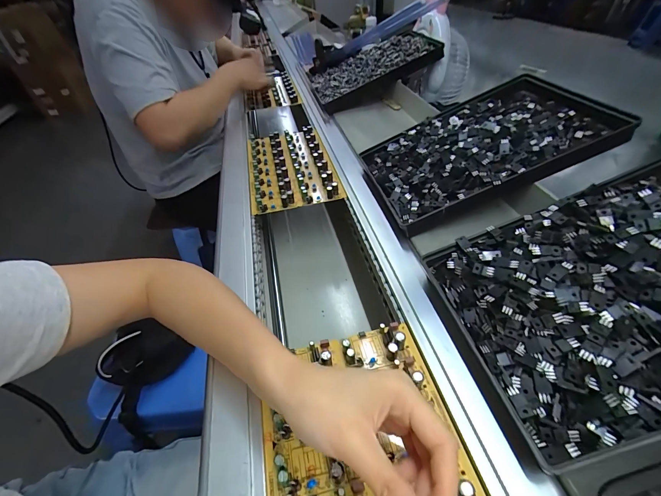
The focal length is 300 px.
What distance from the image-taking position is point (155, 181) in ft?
2.608

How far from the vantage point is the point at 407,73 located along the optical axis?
656mm

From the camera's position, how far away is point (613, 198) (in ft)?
0.901

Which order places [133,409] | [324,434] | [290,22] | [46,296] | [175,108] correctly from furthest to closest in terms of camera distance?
[290,22] → [175,108] → [133,409] → [46,296] → [324,434]

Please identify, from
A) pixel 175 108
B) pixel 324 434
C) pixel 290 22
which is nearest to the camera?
pixel 324 434

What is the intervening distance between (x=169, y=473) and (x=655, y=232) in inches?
21.63

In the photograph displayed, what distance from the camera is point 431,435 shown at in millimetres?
157

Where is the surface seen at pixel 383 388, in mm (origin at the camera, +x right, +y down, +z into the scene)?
(31, 82, 177)

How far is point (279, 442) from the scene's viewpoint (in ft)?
0.800

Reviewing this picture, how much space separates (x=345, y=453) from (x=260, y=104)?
854 mm

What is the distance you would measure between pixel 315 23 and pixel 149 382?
1.354 metres

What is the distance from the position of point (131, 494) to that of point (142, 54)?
725 millimetres

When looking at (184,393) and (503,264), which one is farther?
(184,393)

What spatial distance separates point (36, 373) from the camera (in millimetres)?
508

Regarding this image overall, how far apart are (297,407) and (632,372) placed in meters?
0.226

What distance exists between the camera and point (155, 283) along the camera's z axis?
0.946 ft

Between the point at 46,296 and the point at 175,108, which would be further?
the point at 175,108

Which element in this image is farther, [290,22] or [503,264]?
[290,22]

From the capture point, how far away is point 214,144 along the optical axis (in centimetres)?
76.2

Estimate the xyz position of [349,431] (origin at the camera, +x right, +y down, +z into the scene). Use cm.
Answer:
(1.0, 9.9, 16.5)

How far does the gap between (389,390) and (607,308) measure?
18.6cm

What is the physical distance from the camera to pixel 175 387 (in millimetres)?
549

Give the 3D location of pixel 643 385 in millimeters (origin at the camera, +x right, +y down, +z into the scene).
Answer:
(209, 92, 203)
